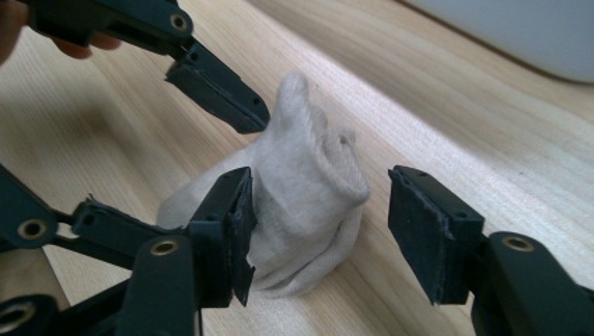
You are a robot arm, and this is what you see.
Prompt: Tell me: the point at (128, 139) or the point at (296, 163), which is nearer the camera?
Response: point at (296, 163)

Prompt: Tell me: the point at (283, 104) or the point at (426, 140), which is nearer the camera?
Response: point at (283, 104)

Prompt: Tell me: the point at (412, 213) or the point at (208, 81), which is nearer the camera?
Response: point at (412, 213)

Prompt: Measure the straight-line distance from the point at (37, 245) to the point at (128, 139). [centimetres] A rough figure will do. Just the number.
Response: 10

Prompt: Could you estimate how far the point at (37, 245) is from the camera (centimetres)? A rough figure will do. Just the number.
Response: 8

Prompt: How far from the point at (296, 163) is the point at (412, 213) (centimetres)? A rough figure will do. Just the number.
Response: 3

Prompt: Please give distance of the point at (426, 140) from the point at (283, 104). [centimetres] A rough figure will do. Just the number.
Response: 8

